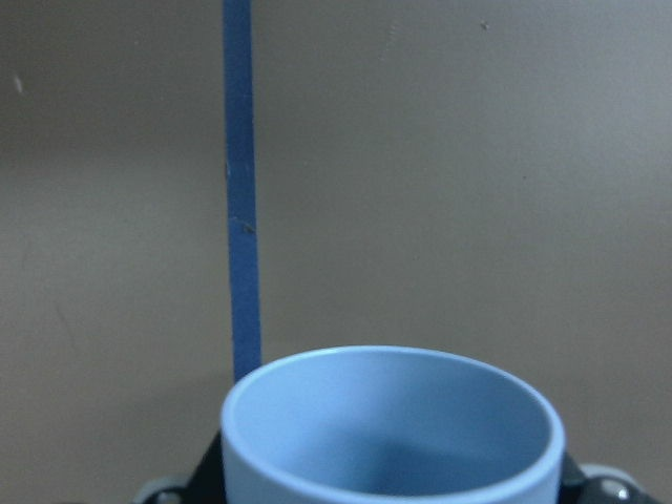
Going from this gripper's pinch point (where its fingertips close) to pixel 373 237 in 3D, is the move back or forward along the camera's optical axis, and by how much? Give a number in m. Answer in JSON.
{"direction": "forward", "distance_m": 0.020}

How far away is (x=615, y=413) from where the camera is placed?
19.3 centimetres

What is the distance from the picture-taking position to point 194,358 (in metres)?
0.174

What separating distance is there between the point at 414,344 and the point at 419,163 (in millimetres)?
68

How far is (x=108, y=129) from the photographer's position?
0.169m

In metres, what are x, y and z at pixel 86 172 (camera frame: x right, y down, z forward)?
(-0.087, -0.028, 0.169)

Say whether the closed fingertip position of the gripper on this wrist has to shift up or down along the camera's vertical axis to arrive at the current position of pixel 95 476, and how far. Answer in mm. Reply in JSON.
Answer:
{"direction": "down", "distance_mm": 20}

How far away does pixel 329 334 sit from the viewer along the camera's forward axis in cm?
17.9

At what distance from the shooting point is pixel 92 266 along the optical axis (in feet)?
0.555

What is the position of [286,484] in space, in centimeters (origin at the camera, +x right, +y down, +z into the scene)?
(-1.1, 5.1, 10.8)

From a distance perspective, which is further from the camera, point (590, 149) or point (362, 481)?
point (590, 149)

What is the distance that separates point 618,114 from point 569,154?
0.026 meters

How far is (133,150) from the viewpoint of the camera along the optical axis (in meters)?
0.170

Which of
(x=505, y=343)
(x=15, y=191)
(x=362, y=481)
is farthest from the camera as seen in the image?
(x=505, y=343)

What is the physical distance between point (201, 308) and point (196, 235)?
0.026 meters

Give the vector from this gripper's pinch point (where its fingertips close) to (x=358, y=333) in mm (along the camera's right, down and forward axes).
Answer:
(-4, -28, 20)

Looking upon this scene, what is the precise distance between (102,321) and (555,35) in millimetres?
200

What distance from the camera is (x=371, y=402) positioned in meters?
0.143

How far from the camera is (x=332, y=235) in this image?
0.588 feet

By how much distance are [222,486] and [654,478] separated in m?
0.182

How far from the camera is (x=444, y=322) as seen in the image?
18.5cm

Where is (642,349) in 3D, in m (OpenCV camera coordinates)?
(0.122, 0.038, 0.194)

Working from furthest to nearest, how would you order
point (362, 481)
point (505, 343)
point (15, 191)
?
point (505, 343) → point (15, 191) → point (362, 481)

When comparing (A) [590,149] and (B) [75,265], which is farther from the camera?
(A) [590,149]

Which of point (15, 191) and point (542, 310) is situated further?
point (542, 310)

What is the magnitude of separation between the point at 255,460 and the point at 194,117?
0.387 feet

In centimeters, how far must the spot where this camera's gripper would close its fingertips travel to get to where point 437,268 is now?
6.3
